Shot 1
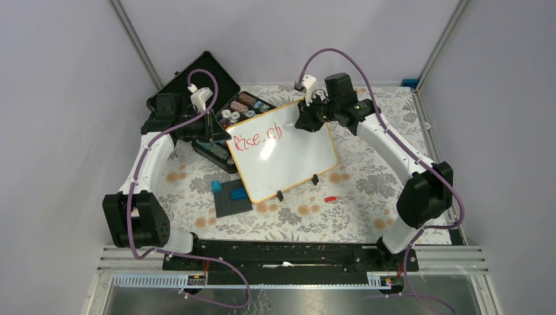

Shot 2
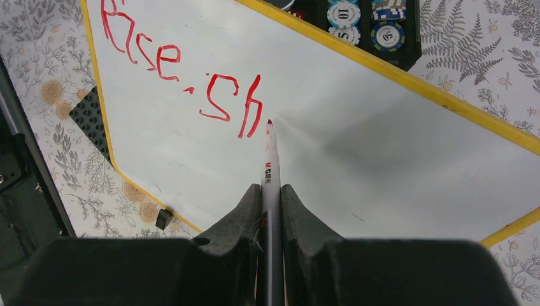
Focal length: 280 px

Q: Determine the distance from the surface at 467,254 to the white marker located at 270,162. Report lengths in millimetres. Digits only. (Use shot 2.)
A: 121
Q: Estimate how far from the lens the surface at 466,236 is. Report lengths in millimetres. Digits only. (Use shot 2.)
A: 176
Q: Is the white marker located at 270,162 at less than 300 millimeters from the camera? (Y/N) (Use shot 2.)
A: Y
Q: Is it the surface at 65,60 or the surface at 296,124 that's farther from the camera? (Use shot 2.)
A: surface at 65,60
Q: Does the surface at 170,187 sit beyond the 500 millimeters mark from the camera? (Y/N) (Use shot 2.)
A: N
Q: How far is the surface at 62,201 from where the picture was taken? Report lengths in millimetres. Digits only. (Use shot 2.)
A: 409
